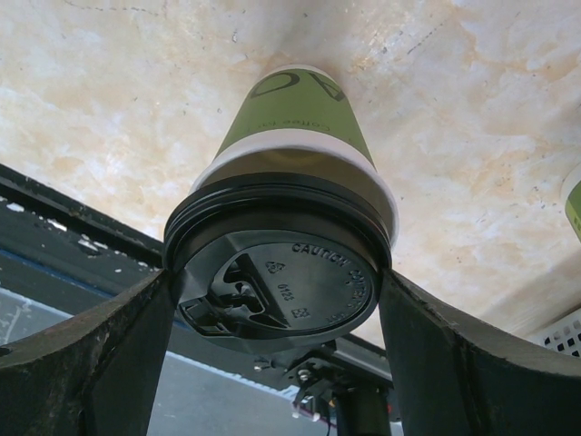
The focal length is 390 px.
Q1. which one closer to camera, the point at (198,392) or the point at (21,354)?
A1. The point at (21,354)

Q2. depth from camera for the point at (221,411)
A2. Around 0.543 metres

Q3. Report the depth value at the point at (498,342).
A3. Around 0.080 metres

